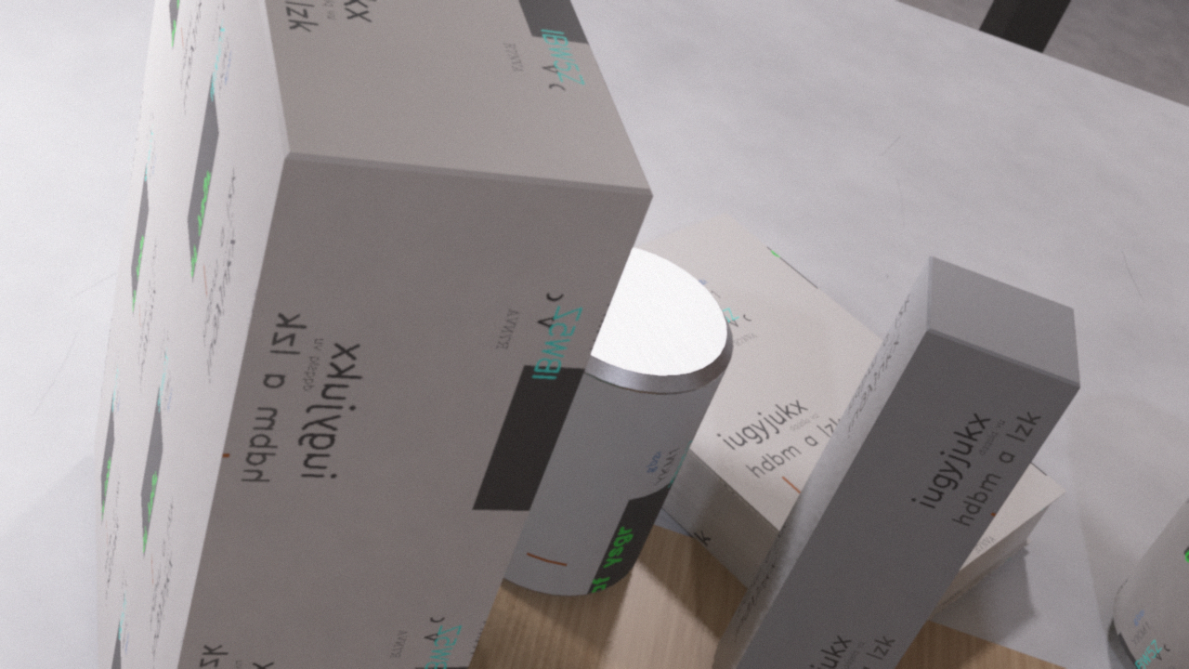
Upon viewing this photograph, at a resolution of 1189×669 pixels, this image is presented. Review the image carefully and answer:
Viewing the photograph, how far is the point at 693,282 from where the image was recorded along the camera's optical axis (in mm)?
547

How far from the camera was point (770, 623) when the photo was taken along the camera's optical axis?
0.51 metres

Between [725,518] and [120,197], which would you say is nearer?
[725,518]

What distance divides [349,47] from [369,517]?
0.297 feet

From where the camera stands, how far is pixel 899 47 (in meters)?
1.00

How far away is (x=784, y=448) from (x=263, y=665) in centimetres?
32.4

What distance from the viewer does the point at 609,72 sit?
87.2cm

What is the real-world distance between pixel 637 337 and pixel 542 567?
3.74 inches

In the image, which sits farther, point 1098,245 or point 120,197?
point 1098,245

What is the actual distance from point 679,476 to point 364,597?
0.30 m

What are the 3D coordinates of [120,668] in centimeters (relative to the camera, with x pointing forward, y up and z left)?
(42.8, -9.0, 12.8)

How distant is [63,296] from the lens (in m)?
0.61

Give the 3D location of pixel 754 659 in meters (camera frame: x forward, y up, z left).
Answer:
(0.519, -0.106, -0.052)

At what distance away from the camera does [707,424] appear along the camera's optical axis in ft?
2.02

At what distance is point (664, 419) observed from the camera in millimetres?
514

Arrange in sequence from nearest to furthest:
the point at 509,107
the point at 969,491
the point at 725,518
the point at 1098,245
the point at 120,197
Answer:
the point at 509,107, the point at 969,491, the point at 725,518, the point at 120,197, the point at 1098,245

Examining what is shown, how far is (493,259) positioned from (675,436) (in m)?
0.26

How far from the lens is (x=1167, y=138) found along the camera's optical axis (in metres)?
1.02

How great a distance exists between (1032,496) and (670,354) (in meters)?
0.21

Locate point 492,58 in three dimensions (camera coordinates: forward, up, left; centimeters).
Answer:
(28.4, 4.9, 1.8)

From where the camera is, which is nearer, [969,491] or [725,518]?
[969,491]

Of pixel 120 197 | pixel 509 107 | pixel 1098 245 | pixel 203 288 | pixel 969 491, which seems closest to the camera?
pixel 509 107

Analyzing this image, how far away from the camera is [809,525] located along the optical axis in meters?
0.49
